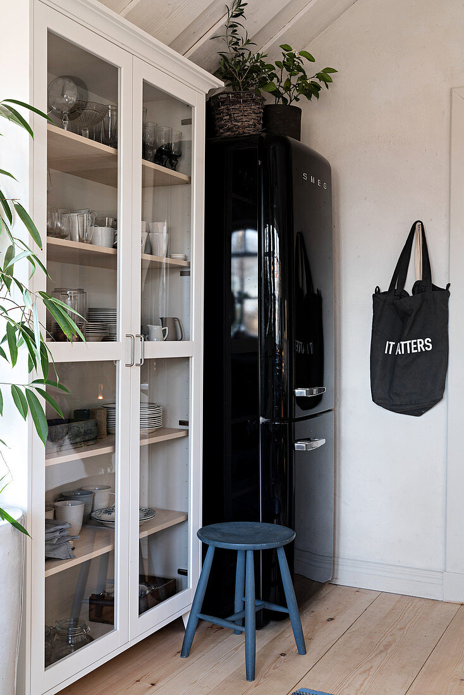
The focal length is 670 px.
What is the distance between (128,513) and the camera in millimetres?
2186

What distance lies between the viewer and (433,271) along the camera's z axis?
2.96 meters

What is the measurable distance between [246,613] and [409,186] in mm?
1959

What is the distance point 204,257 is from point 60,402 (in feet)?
3.17

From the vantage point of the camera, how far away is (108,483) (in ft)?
6.96

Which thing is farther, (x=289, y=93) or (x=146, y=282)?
(x=289, y=93)

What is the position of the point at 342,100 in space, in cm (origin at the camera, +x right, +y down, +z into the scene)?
(52, -116, 314)

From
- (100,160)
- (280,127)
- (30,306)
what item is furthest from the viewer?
(280,127)

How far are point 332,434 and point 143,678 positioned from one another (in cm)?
130

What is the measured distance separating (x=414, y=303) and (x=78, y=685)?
6.56ft

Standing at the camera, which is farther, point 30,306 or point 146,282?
point 146,282

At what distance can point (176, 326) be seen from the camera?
2449 mm

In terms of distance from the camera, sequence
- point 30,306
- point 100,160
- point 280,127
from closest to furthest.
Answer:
point 30,306
point 100,160
point 280,127

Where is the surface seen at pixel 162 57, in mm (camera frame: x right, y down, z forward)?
(-236, -992, 2273)

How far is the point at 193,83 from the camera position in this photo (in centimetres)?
248

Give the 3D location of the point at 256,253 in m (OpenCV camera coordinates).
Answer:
(0.09, -0.37, 2.57)

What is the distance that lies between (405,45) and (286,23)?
553 mm

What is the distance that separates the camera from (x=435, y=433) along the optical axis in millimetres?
2967

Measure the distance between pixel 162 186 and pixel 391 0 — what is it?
155cm

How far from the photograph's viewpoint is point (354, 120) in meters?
3.12

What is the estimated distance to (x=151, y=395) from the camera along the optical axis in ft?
7.63

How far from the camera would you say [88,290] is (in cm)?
204

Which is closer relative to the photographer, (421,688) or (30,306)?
(30,306)
